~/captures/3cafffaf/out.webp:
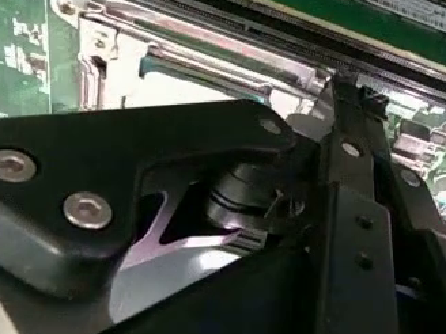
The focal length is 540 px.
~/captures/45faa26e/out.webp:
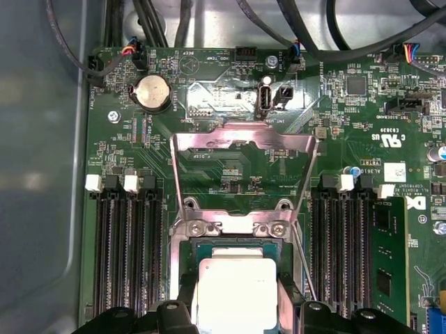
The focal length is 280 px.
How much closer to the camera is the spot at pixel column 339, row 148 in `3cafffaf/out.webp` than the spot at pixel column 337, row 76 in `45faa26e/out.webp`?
0.050 metres
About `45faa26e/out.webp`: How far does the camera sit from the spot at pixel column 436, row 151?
~0.159 metres
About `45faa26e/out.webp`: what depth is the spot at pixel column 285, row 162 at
~0.164 metres
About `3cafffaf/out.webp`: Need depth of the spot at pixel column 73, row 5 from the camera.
~0.171 metres
